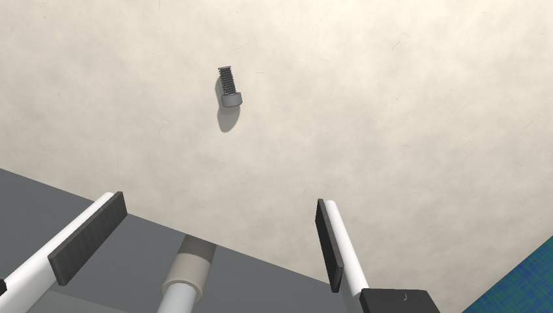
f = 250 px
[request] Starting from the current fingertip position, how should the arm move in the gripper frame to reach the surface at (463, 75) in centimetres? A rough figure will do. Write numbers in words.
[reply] Right by thirty-one centimetres, up by two centimetres, forward by thirty-two centimetres.
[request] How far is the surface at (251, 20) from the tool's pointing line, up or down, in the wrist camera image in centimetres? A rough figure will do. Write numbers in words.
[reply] Up by nine centimetres.
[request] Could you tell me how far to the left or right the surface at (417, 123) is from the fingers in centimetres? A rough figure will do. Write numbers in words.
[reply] Right by twenty-six centimetres.
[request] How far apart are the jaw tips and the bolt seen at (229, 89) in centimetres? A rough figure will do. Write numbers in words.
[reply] Thirty centimetres.
